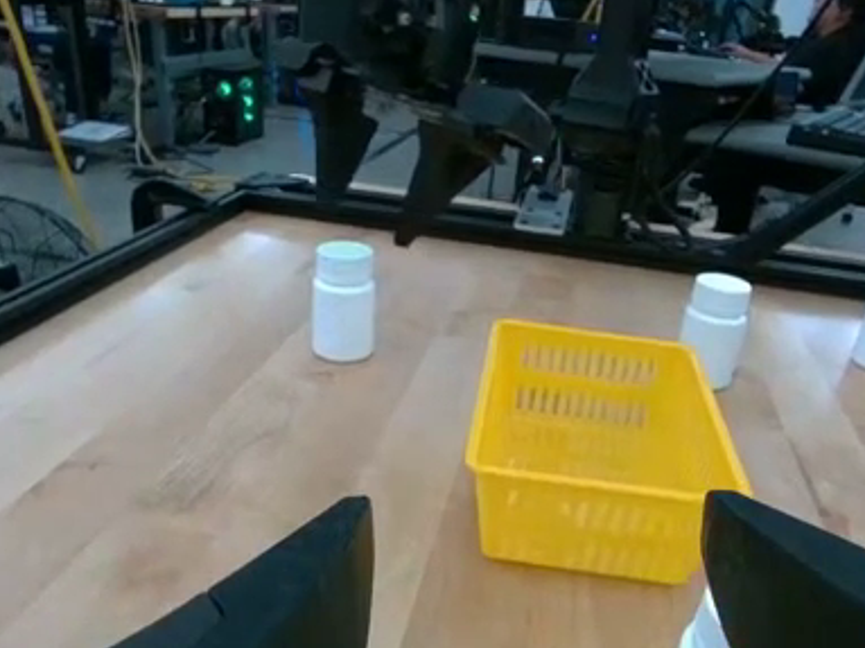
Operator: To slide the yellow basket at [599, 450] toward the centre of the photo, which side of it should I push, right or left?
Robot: Right.
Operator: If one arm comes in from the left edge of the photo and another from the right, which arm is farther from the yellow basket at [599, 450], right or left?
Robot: Left.
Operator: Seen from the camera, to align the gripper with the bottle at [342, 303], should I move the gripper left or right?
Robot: Left.
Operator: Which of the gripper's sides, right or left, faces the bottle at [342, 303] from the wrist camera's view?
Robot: Left.
